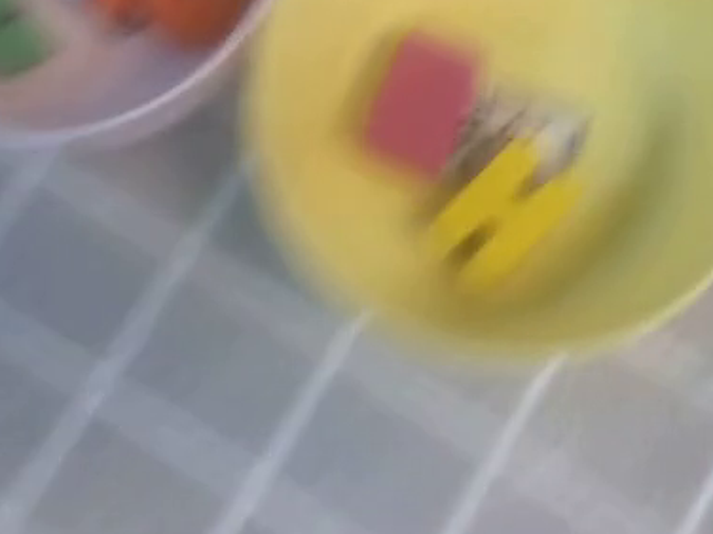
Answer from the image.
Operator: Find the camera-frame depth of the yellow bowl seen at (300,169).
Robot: ~0.278 metres
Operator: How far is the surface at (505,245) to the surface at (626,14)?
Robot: ~0.070 metres
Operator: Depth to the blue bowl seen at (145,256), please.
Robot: blue bowl not visible
